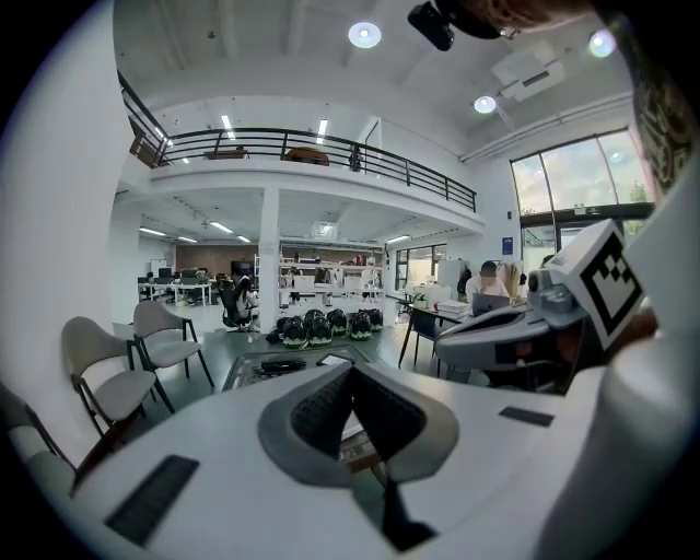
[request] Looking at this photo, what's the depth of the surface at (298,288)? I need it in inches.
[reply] about 102.1 inches
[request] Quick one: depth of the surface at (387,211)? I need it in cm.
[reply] about 378.5 centimetres
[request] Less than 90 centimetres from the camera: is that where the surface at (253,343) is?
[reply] no
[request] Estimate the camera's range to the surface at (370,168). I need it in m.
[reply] about 2.992 metres
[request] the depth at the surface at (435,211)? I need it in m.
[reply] about 3.214 metres
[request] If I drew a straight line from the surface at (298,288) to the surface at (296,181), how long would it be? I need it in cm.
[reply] about 175.6 centimetres
